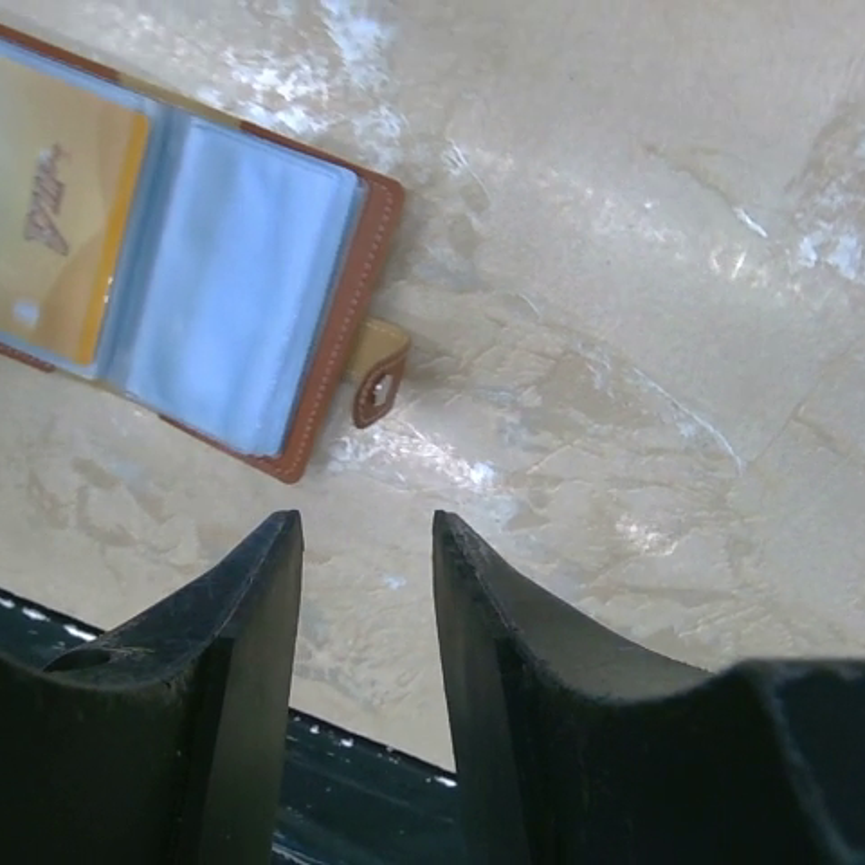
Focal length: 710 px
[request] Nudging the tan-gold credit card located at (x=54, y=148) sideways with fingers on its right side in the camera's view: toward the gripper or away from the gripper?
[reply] away from the gripper
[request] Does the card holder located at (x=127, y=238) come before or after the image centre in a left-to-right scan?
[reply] before
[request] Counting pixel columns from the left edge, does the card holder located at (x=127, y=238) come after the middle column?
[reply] no
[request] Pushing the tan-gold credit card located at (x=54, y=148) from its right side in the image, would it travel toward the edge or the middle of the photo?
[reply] the edge
